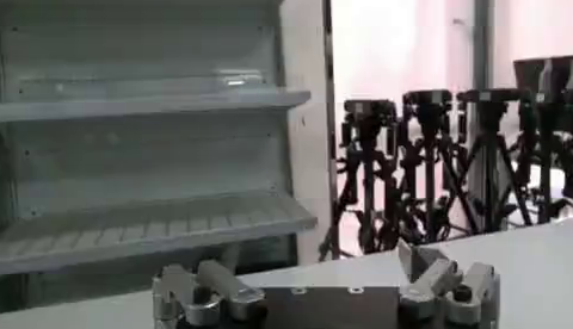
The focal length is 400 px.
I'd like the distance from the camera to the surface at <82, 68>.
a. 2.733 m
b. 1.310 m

b

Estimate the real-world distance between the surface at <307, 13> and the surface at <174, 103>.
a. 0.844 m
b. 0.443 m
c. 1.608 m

b

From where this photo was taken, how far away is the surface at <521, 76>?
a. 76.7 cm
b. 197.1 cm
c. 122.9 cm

b

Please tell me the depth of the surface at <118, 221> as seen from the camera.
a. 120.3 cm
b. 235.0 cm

a

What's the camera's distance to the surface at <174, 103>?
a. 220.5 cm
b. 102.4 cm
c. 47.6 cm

b

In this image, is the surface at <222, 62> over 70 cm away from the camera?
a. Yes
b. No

a

